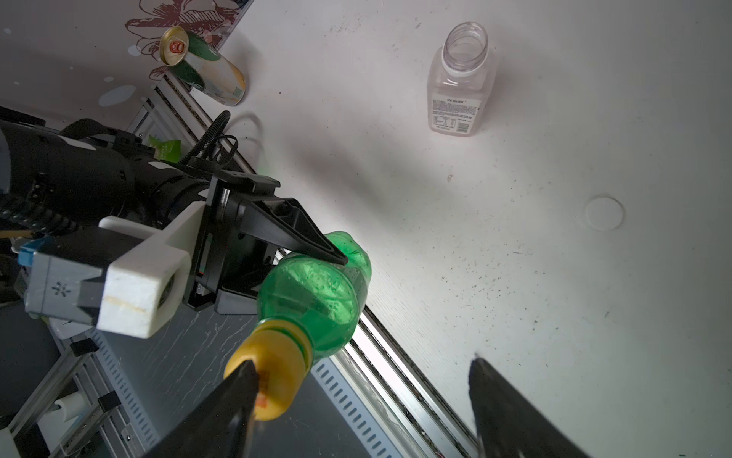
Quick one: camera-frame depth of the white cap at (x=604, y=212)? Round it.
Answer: 0.32 m.
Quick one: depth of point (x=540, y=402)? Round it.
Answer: 0.34 m.
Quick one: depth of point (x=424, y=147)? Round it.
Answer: 0.38 m.
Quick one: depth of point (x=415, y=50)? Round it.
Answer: 0.39 m.
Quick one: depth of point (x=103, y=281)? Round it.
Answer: 0.11 m.
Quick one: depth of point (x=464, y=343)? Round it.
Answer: 0.36 m.
